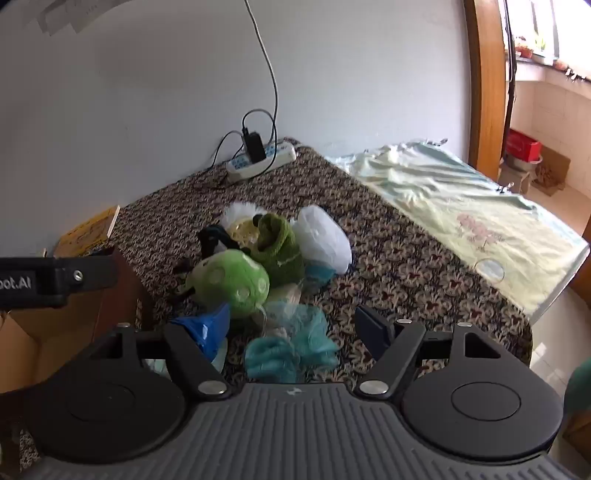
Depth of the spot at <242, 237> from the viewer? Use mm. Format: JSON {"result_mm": 360}
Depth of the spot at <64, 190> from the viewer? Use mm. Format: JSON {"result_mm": 606}
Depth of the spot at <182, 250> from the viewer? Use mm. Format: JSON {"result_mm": 502}
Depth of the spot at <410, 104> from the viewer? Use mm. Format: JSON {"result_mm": 937}
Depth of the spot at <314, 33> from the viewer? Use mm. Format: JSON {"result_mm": 683}
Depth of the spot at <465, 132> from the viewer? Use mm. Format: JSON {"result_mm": 1130}
